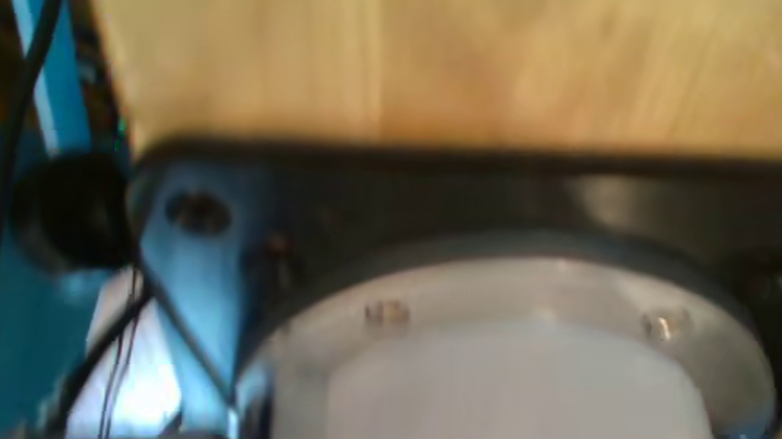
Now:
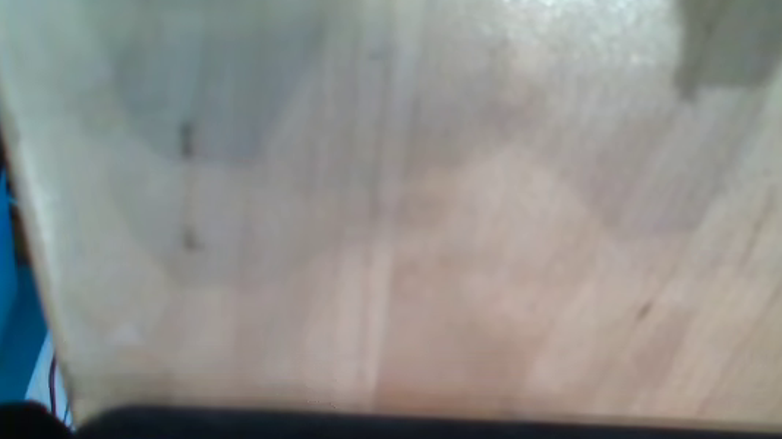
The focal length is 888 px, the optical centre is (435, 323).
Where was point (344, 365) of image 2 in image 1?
[352, 89]
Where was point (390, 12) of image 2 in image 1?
out of view
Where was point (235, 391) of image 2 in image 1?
[262, 118]
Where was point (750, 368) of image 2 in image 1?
[710, 84]
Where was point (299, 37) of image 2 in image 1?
out of view
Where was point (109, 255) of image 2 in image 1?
out of view
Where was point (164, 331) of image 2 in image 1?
[199, 56]
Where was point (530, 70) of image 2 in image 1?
out of view
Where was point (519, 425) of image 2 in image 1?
[509, 151]
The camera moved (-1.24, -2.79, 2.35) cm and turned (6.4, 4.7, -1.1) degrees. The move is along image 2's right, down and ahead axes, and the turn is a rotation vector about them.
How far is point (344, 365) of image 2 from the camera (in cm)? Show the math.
Same point in image 1: (352, 89)
Lens distortion: small
Corrected for the turn = (352, 89) rotated by (-6.4, -4.7, 1.1) degrees = (284, 188)
Shift in y = 188 − 365 = -177 px
Pixels from centre = 188 − 323 = -135 px
Depth = (focal length × move down − pixels from centre × move ahead) / shift = (888 × (-2.79) − (-135) × 2.35) / (-177) = (-2477.52 − (-317.25)) / (-177) = -2160.27 / (-177) = 12.2 cm
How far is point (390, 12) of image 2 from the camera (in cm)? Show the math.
Same point in image 1: out of view, so can't triangulate
Depth ≈ 8.7 cm
